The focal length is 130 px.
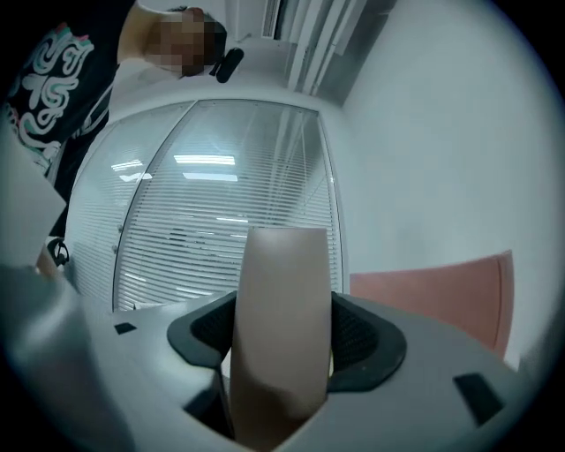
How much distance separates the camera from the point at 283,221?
0.607 m

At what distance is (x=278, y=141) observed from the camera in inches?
30.16

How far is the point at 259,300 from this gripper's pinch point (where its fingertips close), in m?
0.035

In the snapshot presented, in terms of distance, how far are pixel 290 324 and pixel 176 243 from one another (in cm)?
61.8

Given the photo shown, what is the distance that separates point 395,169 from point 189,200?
3.485 ft

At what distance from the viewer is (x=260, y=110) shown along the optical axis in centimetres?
86.4

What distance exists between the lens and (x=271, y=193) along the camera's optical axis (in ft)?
2.088

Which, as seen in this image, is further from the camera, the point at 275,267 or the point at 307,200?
the point at 307,200

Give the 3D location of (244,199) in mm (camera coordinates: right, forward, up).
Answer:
(-176, 601, 127)

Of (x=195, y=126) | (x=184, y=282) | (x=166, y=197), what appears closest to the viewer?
(x=184, y=282)

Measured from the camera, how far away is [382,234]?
636 mm

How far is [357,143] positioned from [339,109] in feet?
2.015

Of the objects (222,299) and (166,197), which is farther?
(166,197)

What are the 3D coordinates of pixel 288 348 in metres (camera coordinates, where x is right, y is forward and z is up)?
(0.003, 0.062, -0.071)

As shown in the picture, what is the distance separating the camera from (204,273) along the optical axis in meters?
0.472

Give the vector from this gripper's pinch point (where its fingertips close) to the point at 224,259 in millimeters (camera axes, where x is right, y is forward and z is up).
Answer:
(-227, 399, -79)

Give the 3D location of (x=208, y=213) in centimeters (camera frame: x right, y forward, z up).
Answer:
(-32.9, 54.7, 5.9)

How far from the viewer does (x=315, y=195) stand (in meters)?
0.691

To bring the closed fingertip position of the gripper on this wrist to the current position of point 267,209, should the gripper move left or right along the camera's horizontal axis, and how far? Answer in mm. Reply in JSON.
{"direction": "left", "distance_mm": 62}

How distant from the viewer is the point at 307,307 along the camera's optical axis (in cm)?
7.3

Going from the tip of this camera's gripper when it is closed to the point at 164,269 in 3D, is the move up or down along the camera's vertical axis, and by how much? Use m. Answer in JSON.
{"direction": "down", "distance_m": 0.128}

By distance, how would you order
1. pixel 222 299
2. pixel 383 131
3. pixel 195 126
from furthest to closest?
pixel 195 126 → pixel 383 131 → pixel 222 299

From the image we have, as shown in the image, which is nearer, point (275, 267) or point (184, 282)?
point (275, 267)

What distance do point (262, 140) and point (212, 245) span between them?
678 mm

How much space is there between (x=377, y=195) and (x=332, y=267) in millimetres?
521

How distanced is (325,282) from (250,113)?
1208 millimetres

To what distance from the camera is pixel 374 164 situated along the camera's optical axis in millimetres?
717
